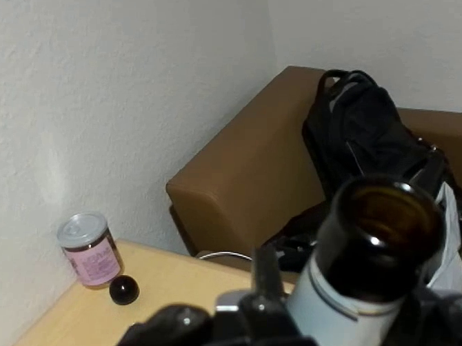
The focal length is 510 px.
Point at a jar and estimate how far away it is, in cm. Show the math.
Pixel: (86, 240)
Opposite edges: (73, 215), (109, 281)
Size in the image = √((109 − 73)² + (281 − 215)²) = 75 px
True size ≈ 13.1 cm
Distance from the camera = focal length × true size / size in the image = 510 × 13.1 / 75 = 89.1 cm
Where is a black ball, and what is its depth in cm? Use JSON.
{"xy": [123, 285], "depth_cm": 85.5}
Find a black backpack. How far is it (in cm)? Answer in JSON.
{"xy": [358, 140], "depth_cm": 107.9}
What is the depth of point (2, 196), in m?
0.772
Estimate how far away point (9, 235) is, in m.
0.793
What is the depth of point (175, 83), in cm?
107.2
